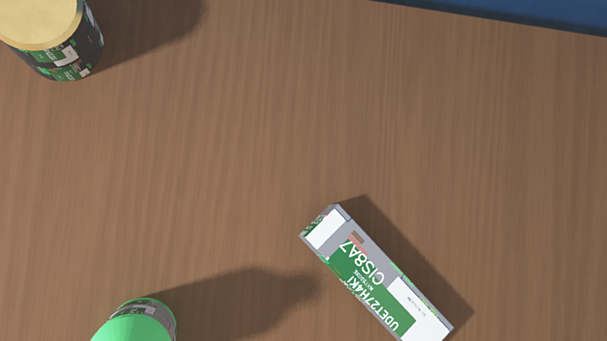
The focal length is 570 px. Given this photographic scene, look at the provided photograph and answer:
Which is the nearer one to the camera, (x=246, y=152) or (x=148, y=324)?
(x=148, y=324)

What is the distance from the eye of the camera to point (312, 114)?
0.59 meters

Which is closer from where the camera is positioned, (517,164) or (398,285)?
(398,285)

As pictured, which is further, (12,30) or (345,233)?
(345,233)

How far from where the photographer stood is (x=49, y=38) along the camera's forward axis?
1.448ft

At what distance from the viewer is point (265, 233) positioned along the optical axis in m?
0.57

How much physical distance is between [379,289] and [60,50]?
0.35m

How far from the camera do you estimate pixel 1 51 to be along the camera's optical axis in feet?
1.77

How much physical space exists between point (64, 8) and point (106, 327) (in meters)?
0.25

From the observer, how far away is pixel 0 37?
0.44 metres

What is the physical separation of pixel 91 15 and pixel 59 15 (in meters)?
0.05

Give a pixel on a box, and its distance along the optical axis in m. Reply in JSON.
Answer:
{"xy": [374, 277], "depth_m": 0.547}

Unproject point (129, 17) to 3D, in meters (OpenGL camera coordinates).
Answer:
(-0.171, 0.151, -0.563)

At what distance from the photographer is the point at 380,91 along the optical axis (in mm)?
604

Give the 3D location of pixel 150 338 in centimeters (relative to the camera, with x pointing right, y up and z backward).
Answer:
(-11.4, -12.5, -42.3)

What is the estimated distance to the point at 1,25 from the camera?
0.44 m

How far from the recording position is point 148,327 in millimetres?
430

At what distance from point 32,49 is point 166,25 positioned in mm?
155
